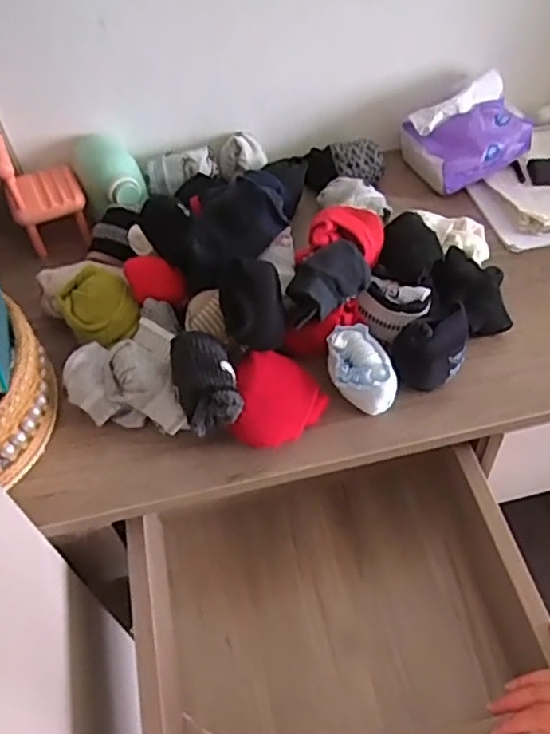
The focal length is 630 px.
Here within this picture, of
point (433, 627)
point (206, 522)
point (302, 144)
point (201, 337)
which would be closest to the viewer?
point (201, 337)

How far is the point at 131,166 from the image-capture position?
2.300ft

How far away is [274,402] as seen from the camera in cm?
52.6

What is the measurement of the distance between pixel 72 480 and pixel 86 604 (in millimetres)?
138

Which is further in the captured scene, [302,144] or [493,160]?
[302,144]

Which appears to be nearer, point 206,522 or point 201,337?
point 201,337

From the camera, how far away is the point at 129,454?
0.547 metres

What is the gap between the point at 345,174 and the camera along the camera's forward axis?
716 millimetres

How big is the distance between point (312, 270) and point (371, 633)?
0.339 metres

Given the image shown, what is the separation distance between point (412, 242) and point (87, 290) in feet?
0.991

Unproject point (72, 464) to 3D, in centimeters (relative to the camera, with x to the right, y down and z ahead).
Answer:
(-17.1, 8.4, 54.5)

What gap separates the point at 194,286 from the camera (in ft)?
1.969

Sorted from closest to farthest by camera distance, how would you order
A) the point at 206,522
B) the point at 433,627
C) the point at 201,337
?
the point at 201,337
the point at 433,627
the point at 206,522

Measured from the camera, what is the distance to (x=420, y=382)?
0.550 metres

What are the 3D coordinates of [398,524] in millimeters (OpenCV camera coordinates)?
(127, 162, 629)

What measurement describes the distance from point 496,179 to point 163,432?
471mm

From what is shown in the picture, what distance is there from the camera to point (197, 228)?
539 mm

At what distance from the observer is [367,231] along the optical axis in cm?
56.2

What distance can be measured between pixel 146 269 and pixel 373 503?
320mm

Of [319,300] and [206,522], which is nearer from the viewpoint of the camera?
[319,300]

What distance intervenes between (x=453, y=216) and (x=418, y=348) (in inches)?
7.56

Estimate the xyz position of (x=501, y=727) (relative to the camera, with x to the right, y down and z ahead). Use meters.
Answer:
(0.162, 0.257, 0.424)

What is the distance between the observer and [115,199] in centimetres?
66.8
